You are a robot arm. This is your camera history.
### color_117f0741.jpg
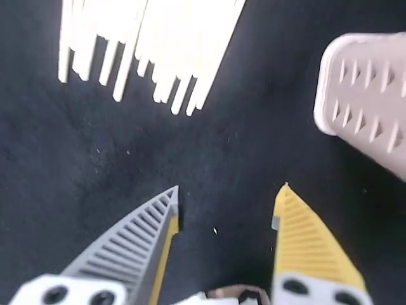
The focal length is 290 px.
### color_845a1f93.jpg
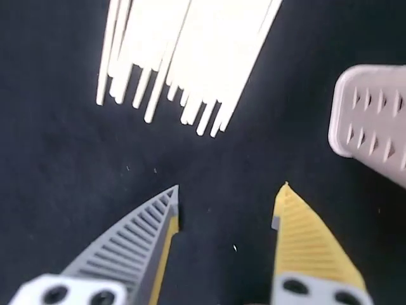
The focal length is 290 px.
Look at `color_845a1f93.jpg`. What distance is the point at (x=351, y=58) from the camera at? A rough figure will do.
9 inches

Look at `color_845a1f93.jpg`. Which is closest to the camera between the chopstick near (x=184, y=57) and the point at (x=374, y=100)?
the point at (x=374, y=100)

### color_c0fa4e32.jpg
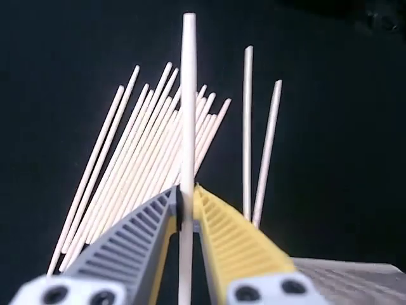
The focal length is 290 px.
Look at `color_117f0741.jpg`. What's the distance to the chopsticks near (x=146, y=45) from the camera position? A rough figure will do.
8 inches

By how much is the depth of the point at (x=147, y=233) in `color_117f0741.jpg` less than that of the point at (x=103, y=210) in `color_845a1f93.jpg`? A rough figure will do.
6 inches

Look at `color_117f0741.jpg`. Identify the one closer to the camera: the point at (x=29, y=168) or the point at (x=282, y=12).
the point at (x=282, y=12)

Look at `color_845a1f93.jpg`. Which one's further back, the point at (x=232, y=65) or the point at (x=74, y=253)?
the point at (x=74, y=253)

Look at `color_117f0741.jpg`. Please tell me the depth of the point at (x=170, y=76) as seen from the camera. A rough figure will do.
8 inches

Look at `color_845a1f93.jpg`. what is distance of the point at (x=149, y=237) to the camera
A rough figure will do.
4 inches

